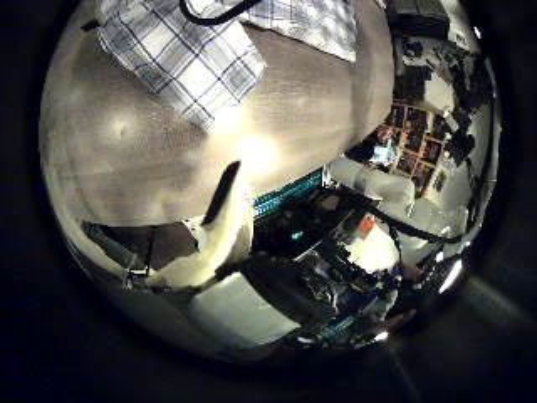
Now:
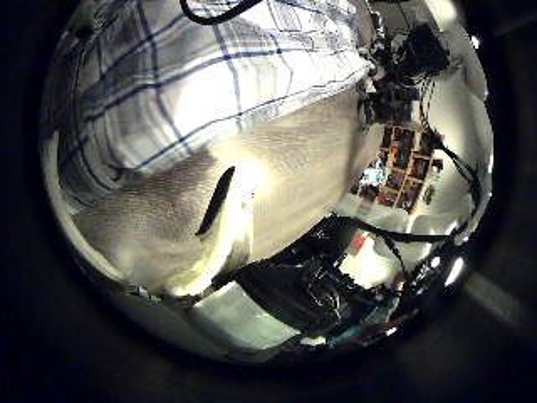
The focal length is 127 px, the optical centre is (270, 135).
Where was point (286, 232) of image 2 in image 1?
[264, 171]
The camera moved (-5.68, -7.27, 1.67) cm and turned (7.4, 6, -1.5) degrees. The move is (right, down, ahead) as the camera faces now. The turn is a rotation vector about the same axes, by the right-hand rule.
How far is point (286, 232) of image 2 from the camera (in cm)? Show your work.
Match in image 1: (264, 171)
Lens distortion: too large to triangulate
Estimated depth: about 17.1 cm
